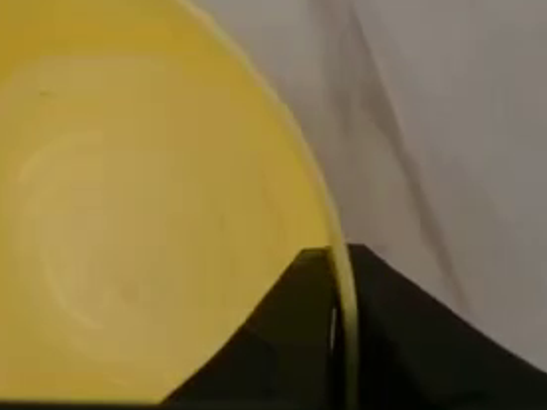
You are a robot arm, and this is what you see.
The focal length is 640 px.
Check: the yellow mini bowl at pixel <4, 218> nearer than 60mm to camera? no
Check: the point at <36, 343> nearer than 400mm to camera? yes
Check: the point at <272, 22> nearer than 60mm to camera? no
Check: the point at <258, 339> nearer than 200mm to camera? yes
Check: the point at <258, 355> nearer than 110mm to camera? yes
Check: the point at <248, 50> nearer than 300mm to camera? yes
